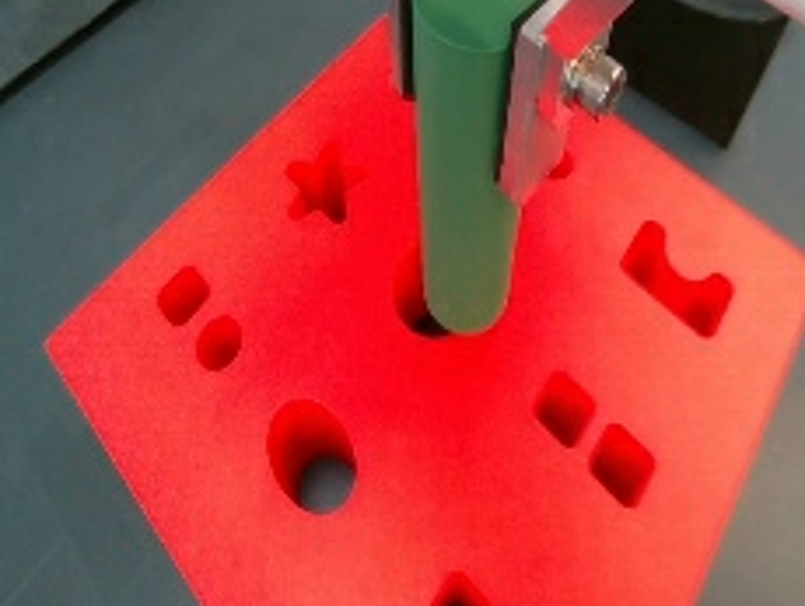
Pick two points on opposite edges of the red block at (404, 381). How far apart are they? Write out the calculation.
True size ≈ 24.2 cm
Edges: (127, 265), (725, 515)
Size in the image = sqrt((725 - 127)^2 + (515 - 265)^2) = 648 px
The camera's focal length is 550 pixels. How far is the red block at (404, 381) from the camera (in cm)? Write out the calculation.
Depth = focal length * true size / size in the image = 550 * 24.2 / 648 = 20.5 cm
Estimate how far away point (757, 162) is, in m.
0.320
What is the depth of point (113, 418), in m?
0.202
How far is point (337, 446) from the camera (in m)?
0.232
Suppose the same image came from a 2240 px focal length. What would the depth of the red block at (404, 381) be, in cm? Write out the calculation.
Depth = focal length * true size / size in the image = 2240 * 24.2 / 648 = 83.7 cm
